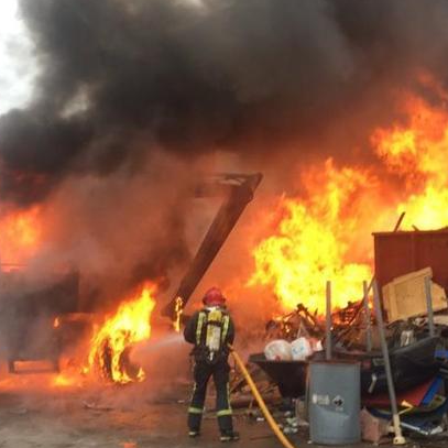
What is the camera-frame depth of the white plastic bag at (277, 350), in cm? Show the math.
Opposite edges: (263, 350), (291, 350)
True size parallel to the image plane ≈ 31.1 cm
Size in pixels = 291 - 263 = 28 px
Focal length ≈ 710 px
Depth = focal length * true size / size in pixels = 710 * 31.1 / 28 = 788.6 cm
